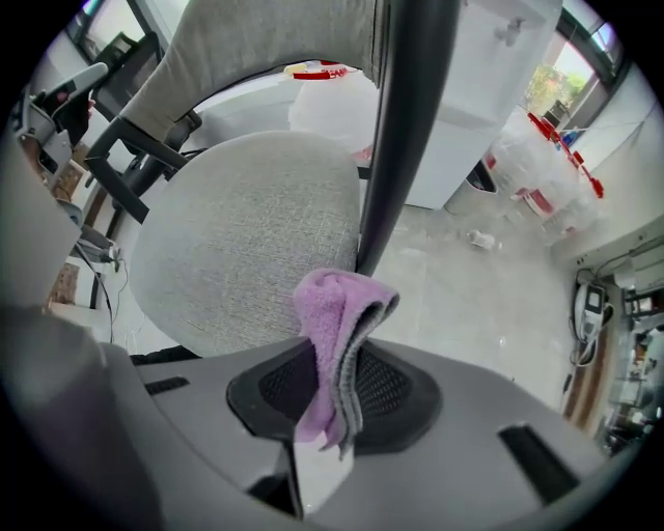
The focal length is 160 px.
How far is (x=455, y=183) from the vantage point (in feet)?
1.54

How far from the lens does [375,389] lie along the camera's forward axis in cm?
7.5

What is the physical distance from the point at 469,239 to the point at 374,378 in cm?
78.3

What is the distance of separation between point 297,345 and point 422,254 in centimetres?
63.7

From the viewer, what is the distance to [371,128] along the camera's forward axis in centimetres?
38.6

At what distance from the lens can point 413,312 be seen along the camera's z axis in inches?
21.10

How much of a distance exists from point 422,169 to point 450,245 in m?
0.34

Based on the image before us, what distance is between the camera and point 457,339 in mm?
482

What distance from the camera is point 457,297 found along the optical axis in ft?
1.72

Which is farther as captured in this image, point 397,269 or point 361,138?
point 397,269

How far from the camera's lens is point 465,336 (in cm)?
47.8

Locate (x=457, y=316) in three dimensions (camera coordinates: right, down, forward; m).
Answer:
(0.477, 0.216, 0.505)

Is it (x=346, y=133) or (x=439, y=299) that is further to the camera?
(x=439, y=299)

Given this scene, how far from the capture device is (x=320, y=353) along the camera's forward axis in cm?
9.2

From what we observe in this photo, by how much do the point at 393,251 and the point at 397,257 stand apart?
30 mm

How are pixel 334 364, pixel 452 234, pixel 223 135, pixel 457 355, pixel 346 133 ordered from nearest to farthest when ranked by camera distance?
pixel 334 364 → pixel 346 133 → pixel 457 355 → pixel 452 234 → pixel 223 135

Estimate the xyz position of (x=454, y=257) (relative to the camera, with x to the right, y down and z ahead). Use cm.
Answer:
(50.4, -1.8, 56.6)

